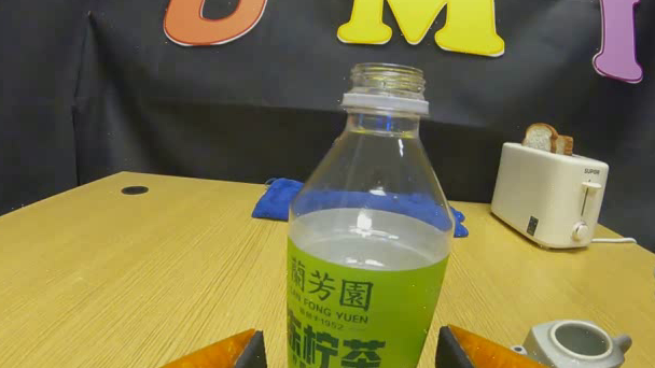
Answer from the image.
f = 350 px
1. Find the depth of the desk at [89, 288].
25.7cm or so.
2. Tell me which of point [241, 55] and point [321, 253] sits nearer to the lens.
It's point [321, 253].
3. Give me the direct distance from the desk at [89, 288] to point [321, 253].
Approximately 28.5cm.
4. camera to point [477, 224] distance pls
About 53.9cm from the camera.
5. Is it the case that point [323, 102] lies farther from the camera than point [573, 306]? (yes/no)
Yes.
6. Tell me: point [233, 202] or point [278, 338], which is nearer the camera?
Closer: point [278, 338]
